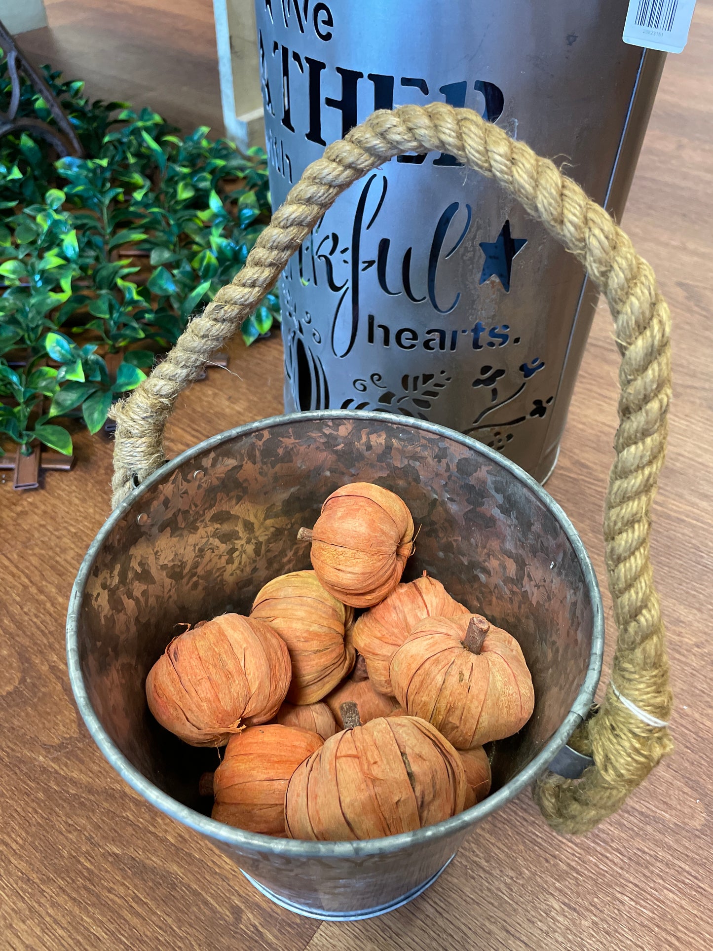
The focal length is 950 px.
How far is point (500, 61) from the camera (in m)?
0.454
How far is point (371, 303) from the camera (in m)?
0.566
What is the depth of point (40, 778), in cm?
53.2
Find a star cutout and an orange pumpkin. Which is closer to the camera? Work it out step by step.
Star cutout: pixel (500, 256), depth: about 53.0 cm
Orange pumpkin: pixel (375, 781), depth: about 37.7 cm
Comparison: 37.7 < 53.0
Closer to the camera: orange pumpkin
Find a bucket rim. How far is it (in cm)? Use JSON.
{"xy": [367, 844], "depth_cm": 33.0}
